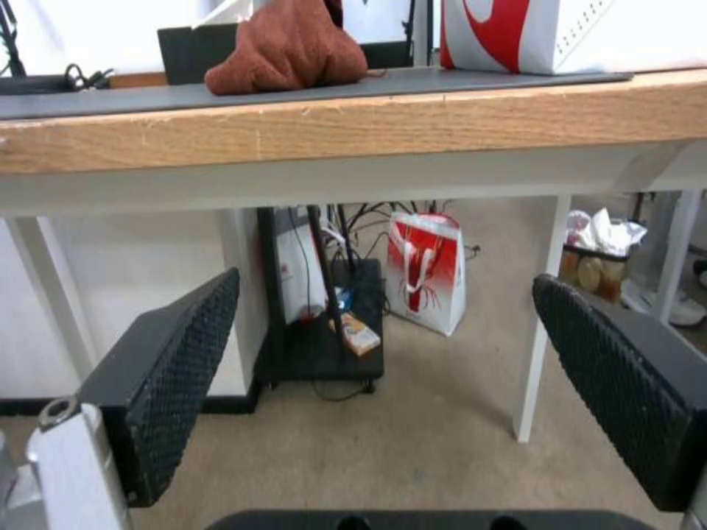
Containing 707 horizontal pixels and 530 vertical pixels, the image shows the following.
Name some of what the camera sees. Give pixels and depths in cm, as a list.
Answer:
- towel [286, 48]: 25.9 cm

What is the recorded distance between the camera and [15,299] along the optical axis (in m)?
1.050

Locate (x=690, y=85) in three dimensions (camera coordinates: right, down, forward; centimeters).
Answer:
(17.1, -6.9, 18.2)

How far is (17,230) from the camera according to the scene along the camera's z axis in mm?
910

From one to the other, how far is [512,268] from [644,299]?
1.709ft

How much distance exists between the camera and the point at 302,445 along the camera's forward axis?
104.8 centimetres

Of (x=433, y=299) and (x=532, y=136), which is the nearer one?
(x=532, y=136)

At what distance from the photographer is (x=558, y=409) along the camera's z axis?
108.5cm

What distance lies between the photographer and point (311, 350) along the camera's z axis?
1241 millimetres

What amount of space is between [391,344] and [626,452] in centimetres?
130.9

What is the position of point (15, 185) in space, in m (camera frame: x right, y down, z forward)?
(-0.238, -0.042, 0.251)

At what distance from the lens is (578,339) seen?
0.101 m

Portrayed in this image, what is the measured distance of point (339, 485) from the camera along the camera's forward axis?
949 millimetres

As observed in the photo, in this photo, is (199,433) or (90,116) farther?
(199,433)

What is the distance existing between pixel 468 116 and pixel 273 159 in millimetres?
109

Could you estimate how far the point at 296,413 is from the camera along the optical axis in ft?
3.757

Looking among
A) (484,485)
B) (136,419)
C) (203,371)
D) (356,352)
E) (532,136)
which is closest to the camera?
(136,419)

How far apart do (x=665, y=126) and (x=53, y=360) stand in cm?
148.0
